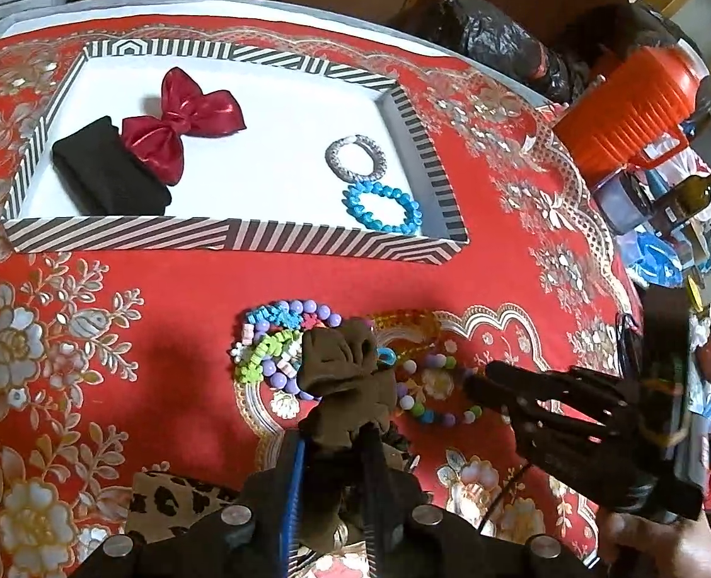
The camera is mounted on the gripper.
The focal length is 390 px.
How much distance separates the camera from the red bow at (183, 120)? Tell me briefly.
Roughly 0.260 metres from the viewpoint.

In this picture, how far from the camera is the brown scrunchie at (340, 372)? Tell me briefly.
Estimated at 0.124 metres.

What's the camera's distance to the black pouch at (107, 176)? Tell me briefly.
0.196 metres or so.

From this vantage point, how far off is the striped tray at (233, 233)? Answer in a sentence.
Its depth is about 0.228 metres.

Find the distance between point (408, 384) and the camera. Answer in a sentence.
The camera is 0.258 metres from point (408, 384).

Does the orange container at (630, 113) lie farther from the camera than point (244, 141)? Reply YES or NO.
YES

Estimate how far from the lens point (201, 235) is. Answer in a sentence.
The depth is 0.222 metres.

